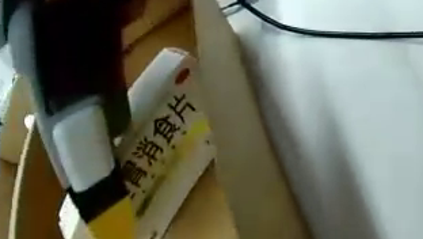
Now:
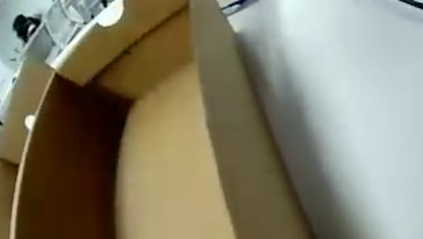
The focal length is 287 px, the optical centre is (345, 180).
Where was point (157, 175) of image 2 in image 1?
hidden
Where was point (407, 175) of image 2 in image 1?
[407, 177]
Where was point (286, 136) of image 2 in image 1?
[287, 137]
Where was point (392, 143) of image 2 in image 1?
[392, 145]
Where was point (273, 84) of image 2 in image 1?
[274, 86]
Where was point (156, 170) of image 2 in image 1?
hidden
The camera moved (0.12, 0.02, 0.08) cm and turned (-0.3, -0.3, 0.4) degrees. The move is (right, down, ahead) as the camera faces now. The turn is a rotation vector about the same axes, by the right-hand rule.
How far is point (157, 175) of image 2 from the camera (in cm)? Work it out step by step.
In image 1: hidden, so can't triangulate
Depth by eye ≈ 17.2 cm
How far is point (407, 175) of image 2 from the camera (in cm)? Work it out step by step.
In image 1: (407, 177)
Lens distortion: small
Corrected for the turn = (407, 177) rotated by (0.3, 0.3, -0.4) degrees = (409, 175)
Shift in x = 409 − 407 = 2 px, too small to triangulate
Depth by eye ≈ 14.7 cm
